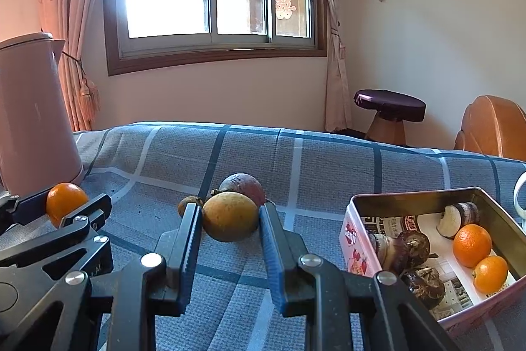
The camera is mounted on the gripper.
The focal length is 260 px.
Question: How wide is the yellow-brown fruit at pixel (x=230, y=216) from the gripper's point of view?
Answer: Roughly 26 millimeters

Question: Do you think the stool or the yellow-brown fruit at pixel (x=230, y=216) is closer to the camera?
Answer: The yellow-brown fruit

